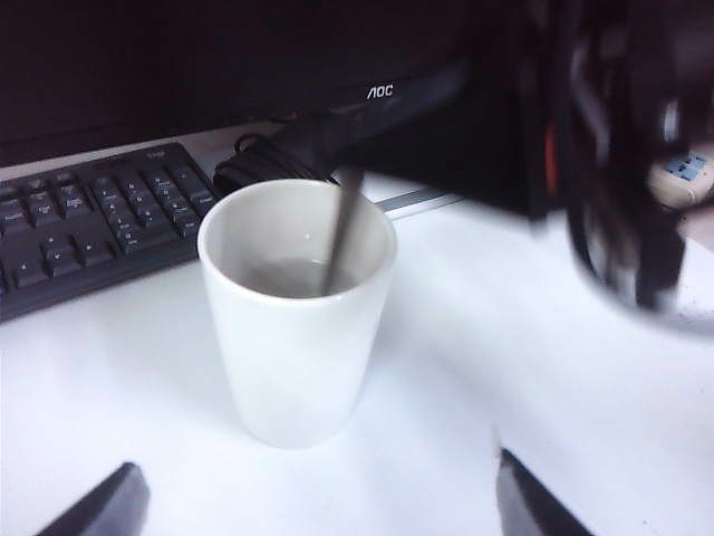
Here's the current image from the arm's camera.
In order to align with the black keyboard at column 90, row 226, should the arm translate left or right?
Left
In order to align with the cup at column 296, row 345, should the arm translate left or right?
Left
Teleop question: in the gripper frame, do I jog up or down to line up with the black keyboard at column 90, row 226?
Down
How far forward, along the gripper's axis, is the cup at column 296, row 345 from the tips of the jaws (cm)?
About 9.4 cm
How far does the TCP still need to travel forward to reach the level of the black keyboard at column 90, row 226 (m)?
About 0.241 m
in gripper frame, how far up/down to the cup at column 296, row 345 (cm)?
4.3 cm down
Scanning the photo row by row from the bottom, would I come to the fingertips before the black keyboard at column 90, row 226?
Yes
